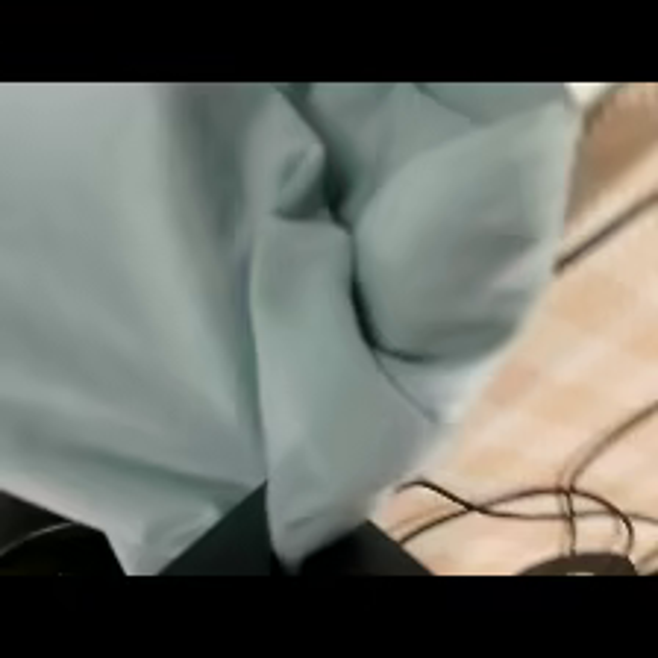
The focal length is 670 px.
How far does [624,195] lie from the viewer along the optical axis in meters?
0.37

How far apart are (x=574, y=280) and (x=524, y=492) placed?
248 millimetres

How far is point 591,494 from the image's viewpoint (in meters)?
0.63

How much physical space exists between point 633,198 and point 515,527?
366mm

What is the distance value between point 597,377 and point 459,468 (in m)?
0.12

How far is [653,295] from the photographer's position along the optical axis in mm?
435

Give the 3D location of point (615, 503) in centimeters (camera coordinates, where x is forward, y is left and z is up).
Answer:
(65.9, -32.1, -13.5)

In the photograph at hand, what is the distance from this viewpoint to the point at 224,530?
15.2cm

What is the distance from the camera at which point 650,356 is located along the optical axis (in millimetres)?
486

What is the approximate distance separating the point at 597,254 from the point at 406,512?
0.27 meters

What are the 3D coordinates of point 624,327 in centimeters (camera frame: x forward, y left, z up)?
(45.3, -22.7, 2.6)

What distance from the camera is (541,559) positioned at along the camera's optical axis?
714mm

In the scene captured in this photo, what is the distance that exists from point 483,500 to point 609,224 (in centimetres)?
28.3

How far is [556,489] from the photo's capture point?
60.3 centimetres

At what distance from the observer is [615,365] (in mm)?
485

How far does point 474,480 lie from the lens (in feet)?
1.82

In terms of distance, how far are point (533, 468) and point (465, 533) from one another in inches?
3.83

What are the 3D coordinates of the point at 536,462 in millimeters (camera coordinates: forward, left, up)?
(559, -208, -81)
